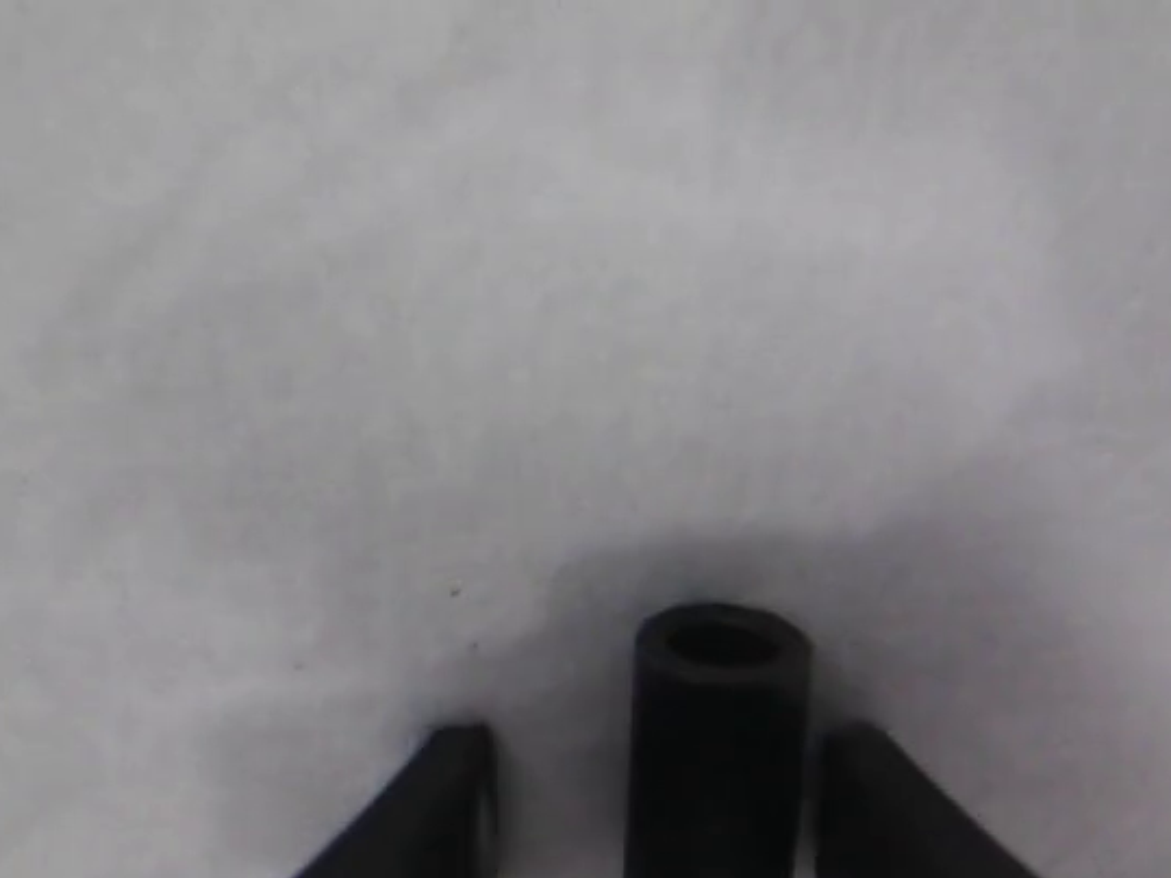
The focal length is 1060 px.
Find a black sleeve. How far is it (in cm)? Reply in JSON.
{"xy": [715, 807], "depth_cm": 10.6}
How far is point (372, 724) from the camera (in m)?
0.124
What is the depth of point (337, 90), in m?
0.101
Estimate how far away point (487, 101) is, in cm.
10.3
